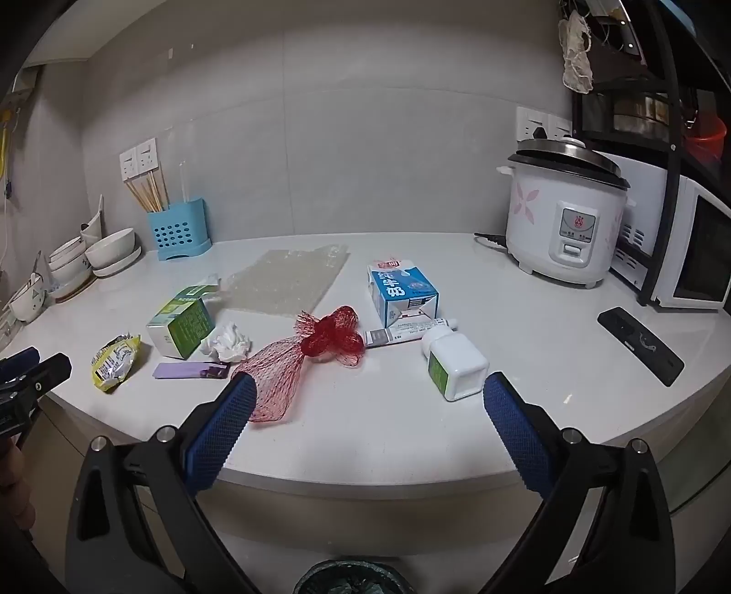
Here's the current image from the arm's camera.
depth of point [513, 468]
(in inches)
That's 6.7 inches.
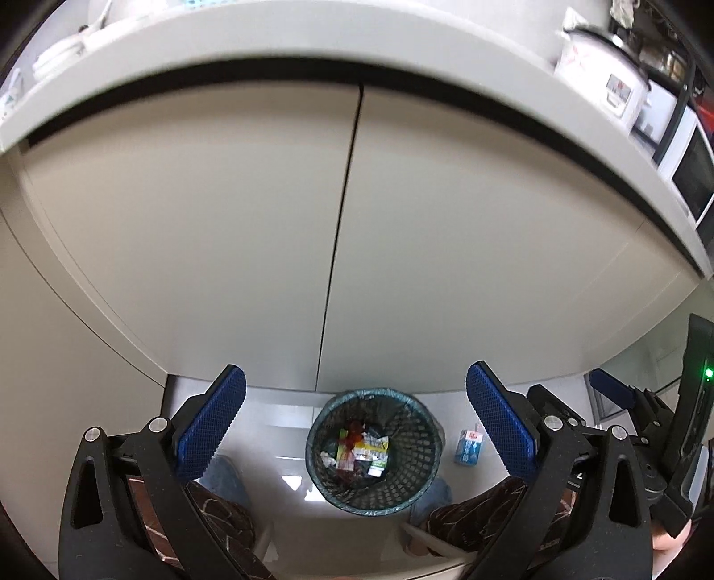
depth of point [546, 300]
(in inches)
That's 13.1 inches.
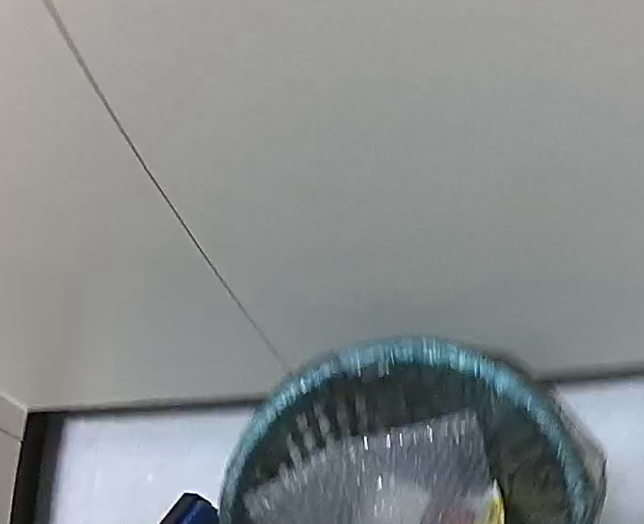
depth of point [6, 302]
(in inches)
That's 18.9 inches.
